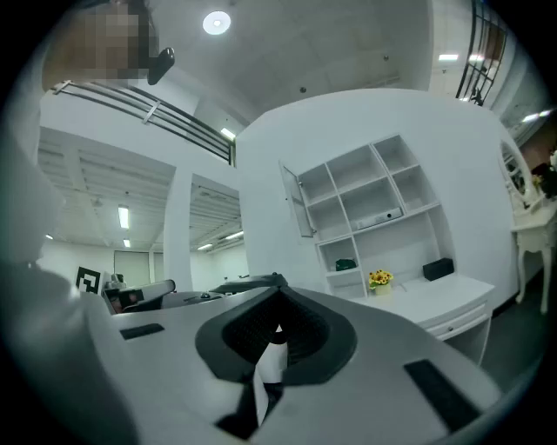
Query: Is the separation between the open shelves seen at (375, 204) and the camera under 50 cm? Answer in JSON.
Result: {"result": false}
Query: Nearer to camera: the spot at (223, 242), or the spot at (305, 255)? Answer in JSON.
Result: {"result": "spot at (305, 255)"}
Query: I'm trying to tell which is farther from the camera, the spot at (216, 195) or the spot at (352, 158). Answer in JSON.
Result: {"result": "spot at (216, 195)"}
Query: What's the camera's distance to the spot at (318, 104) (centimeters)? Answer in JSON.
Result: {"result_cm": 143.6}
Query: How far apart, point to point, are the spot at (164, 149) and the open shelves seen at (375, 204) (centimeters)? Answer in JSON.
Result: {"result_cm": 222.6}
